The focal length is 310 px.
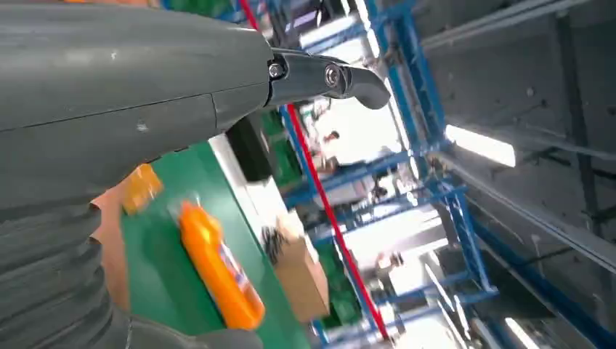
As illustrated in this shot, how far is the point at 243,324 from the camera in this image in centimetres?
60.6

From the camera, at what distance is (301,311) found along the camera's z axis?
1.039m

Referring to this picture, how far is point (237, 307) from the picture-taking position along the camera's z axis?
1.962 feet

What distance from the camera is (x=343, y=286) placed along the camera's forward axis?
9.699 ft
